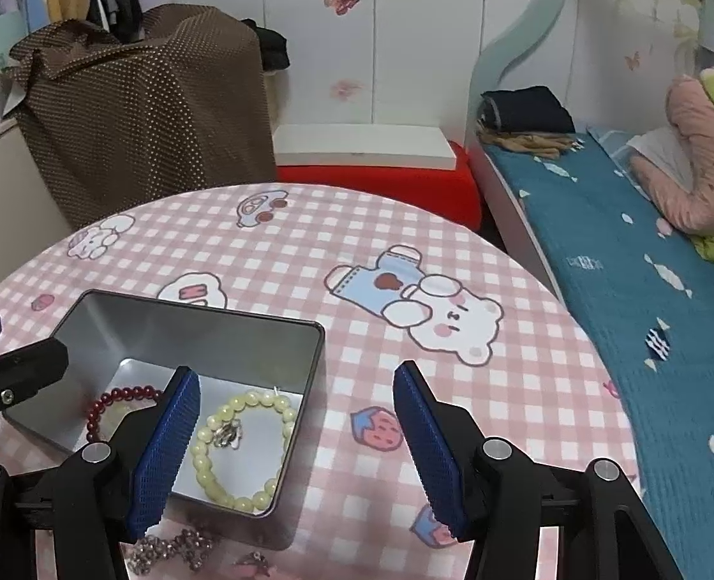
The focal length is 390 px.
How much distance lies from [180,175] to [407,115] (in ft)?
3.273

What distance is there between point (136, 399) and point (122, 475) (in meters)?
0.173

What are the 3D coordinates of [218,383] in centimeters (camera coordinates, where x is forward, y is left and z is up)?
(22.9, 8.4, -5.8)

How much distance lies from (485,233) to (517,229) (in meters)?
0.354

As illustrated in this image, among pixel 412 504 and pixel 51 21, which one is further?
pixel 51 21

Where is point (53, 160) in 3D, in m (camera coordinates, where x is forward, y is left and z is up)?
(0.748, 0.764, 0.335)

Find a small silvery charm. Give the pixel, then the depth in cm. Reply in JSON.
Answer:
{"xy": [228, 434], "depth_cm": 20.0}

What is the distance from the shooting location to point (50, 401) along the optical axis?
16.0 cm

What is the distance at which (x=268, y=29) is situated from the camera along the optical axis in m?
1.086

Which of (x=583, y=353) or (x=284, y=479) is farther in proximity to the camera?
(x=583, y=353)

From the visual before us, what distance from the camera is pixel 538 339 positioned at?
26.5 centimetres

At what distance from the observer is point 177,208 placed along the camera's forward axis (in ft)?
1.248

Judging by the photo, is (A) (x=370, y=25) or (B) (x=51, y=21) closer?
(B) (x=51, y=21)

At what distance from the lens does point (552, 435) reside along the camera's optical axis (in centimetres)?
20.9

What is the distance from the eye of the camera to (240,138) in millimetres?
967

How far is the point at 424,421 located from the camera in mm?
95

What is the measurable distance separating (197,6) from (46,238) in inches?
32.70

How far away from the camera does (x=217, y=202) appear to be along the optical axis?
0.388 m
